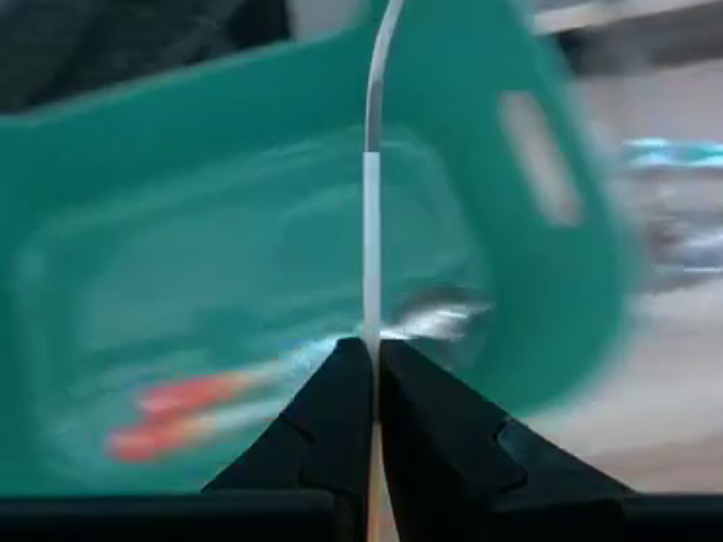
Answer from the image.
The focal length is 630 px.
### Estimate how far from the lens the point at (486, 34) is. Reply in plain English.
The point at (486, 34) sits about 0.259 m away.

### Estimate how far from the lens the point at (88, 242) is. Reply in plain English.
The point at (88, 242) sits about 0.332 m away.

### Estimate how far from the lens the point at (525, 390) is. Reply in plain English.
The point at (525, 390) sits about 0.233 m away.

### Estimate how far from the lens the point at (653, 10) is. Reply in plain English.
The point at (653, 10) sits about 0.360 m away.

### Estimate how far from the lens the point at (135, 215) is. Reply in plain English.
The point at (135, 215) sits about 0.336 m away.

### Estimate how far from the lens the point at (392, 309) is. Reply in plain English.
The point at (392, 309) sits about 0.324 m away.

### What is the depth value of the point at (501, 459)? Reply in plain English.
Depth: 0.066 m.

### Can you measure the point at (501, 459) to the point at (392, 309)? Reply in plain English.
0.258 m or so.

